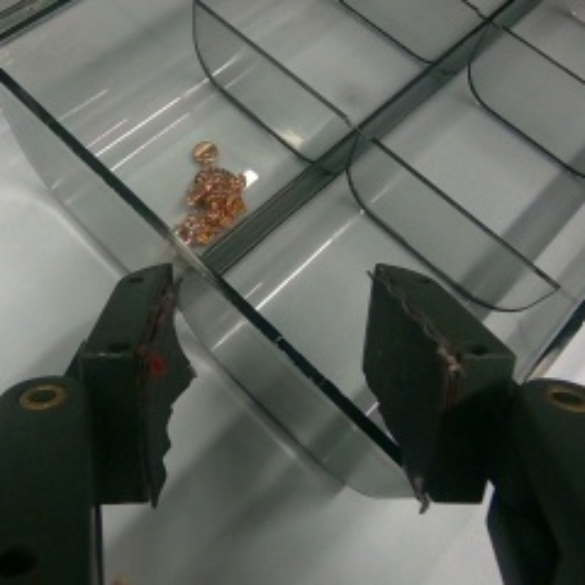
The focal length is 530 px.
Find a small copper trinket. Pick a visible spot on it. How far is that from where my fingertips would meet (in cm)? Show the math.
Where the fingertips would meet: at (271, 302), depth ≈ 11.2 cm
Small copper trinket: at (215, 201), depth ≈ 14.4 cm
Forward = object depth - fingertip depth = 14.4 - 11.2 = 3.2 cm
Right of the fingertips ≈ -1.2 cm
Down from the fingertips ≈ -2.7 cm
Total distance = sqrt(forward^2 + right^2 + down^2) = sqrt(3.2^2 + (-1.2)^2 + (-2.7)^2) = 4.4 cm
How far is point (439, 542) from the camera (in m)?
0.119
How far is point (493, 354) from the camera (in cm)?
6.6
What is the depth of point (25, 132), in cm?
12.2
